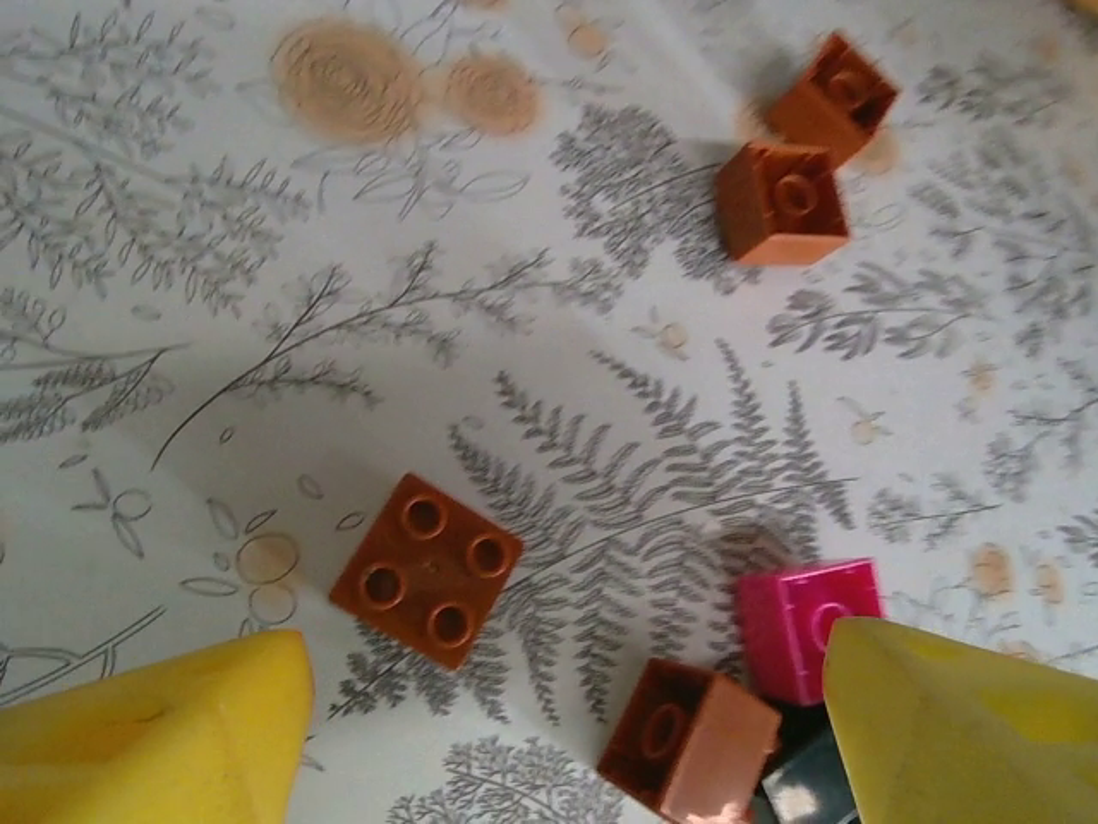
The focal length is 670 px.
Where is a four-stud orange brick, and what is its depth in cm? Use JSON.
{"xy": [424, 567], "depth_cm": 14.3}
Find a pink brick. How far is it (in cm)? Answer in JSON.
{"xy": [808, 627], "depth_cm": 17.0}
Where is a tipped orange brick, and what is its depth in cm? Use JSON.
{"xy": [688, 742], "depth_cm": 14.1}
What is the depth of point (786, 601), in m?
0.166
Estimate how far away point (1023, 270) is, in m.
0.267
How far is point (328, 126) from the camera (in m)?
0.179
